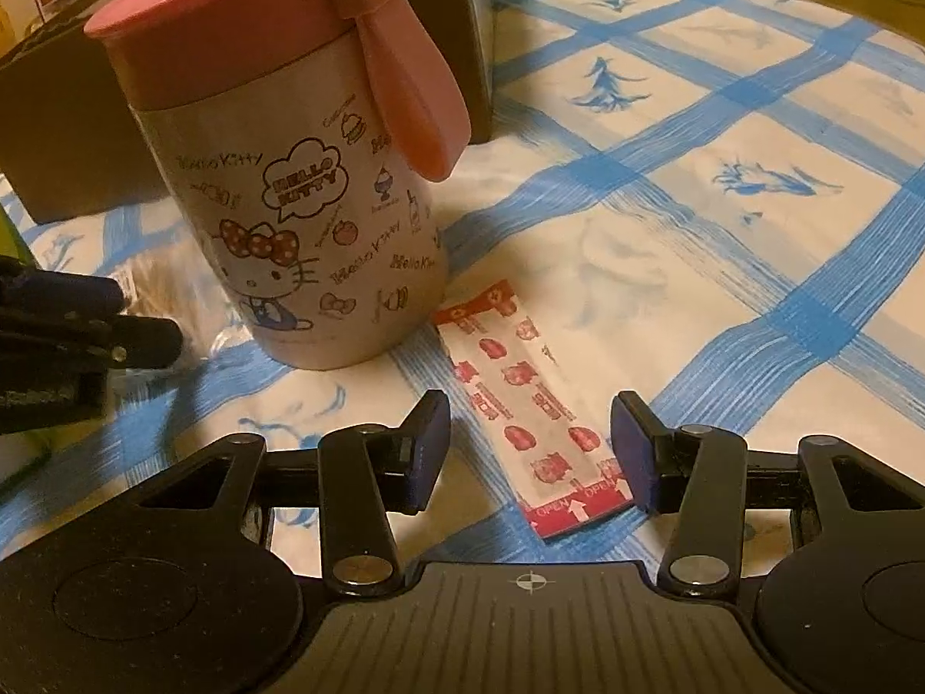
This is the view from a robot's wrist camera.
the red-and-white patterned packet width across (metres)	0.028
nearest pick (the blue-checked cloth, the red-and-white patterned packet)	red-and-white patterned packet
